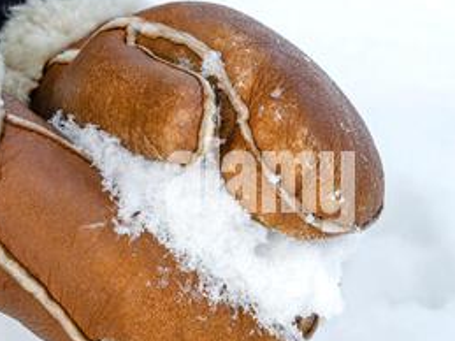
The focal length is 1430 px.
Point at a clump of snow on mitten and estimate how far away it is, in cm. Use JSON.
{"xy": [213, 232], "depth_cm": 72.0}
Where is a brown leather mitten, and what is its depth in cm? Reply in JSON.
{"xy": [48, 227], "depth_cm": 71.9}
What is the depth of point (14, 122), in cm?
71.6
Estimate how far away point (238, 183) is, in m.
0.706
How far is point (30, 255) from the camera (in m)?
0.724
